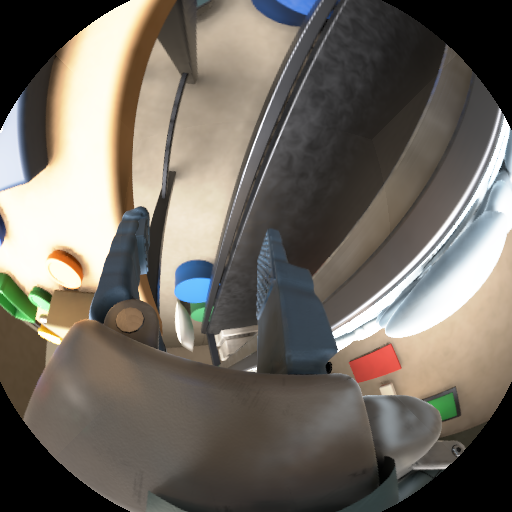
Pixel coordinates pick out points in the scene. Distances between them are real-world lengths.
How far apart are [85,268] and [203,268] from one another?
4.165ft

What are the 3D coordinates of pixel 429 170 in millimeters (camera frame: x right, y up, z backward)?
(219, 108, -117)

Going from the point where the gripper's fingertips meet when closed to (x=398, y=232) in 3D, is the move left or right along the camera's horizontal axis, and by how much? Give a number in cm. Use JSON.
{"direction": "right", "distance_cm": 15.2}

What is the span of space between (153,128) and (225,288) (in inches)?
42.06

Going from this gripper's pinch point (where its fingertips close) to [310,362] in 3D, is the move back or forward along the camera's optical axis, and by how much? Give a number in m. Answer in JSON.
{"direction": "back", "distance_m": 0.102}

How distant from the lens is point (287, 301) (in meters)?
0.063

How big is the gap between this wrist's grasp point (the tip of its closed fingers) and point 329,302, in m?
0.162

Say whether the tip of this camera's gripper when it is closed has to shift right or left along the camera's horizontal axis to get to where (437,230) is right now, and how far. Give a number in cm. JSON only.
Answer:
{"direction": "right", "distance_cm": 17.2}

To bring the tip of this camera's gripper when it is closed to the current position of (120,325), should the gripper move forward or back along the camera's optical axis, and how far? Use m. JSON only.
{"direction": "back", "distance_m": 0.106}

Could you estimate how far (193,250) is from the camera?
4.301ft

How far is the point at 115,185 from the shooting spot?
0.088 meters

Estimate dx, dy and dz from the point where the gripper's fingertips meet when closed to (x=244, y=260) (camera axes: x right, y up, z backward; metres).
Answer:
(-0.070, -0.035, -0.825)

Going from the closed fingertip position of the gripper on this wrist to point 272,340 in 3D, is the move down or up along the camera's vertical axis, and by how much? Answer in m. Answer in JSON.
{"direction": "down", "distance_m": 0.042}

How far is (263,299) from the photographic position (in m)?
0.087

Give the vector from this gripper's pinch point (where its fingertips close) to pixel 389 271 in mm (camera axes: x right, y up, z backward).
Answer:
(146, -27, -9)

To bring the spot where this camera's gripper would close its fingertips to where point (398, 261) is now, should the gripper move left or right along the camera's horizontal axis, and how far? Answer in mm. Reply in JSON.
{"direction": "right", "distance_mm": 151}

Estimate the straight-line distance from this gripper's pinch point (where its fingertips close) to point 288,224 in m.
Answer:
0.737

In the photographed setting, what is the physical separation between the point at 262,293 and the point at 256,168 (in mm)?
646

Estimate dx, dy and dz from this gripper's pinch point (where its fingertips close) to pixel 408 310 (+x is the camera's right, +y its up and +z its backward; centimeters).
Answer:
(25.9, -10.4, -6.0)

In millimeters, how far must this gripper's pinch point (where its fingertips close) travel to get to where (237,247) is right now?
734
